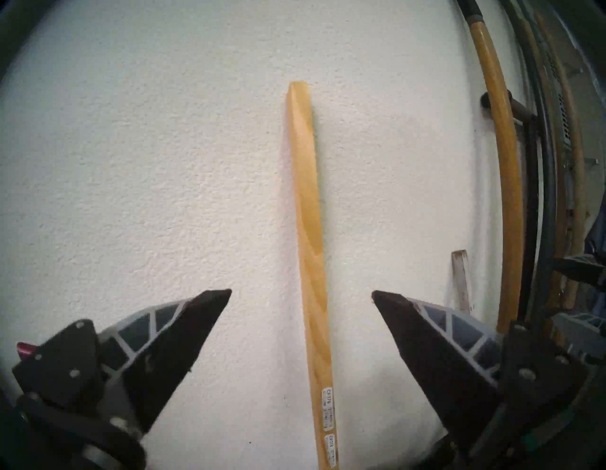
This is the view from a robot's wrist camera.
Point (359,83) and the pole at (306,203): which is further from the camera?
Point (359,83) is farther.

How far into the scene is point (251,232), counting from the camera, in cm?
Point (251,232) sits about 23.7 cm away.

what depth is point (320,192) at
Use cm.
Somewhere near 26.2 cm.

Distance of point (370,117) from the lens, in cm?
About 27.4 cm from the camera.

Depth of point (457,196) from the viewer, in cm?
That's 36.1 cm.

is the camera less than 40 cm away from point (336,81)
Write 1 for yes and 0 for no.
1

